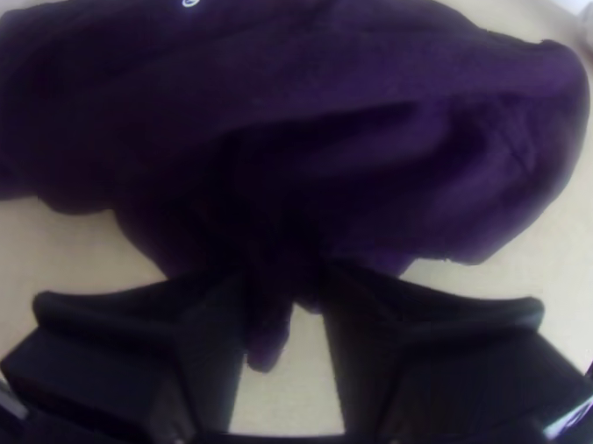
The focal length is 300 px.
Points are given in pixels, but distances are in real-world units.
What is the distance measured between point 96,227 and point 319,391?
128mm

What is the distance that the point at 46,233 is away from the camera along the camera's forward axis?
13.3cm

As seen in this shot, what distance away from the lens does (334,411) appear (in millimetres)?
101

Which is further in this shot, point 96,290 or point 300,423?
point 96,290

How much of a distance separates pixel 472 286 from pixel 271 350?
0.284 ft

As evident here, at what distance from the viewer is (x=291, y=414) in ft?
0.33

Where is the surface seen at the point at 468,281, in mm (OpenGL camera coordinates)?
(73, -27, -112)

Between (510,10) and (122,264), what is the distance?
1.185 feet

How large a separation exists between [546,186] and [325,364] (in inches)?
5.54

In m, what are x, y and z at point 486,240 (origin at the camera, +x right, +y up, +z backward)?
(0.083, -0.010, -0.114)

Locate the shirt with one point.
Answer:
(360, 179)

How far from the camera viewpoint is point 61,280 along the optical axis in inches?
4.86

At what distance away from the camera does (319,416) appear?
10.0 centimetres

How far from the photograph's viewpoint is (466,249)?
4.49 inches

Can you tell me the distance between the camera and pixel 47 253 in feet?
0.42

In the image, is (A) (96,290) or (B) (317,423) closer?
(B) (317,423)

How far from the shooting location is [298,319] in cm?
11.0
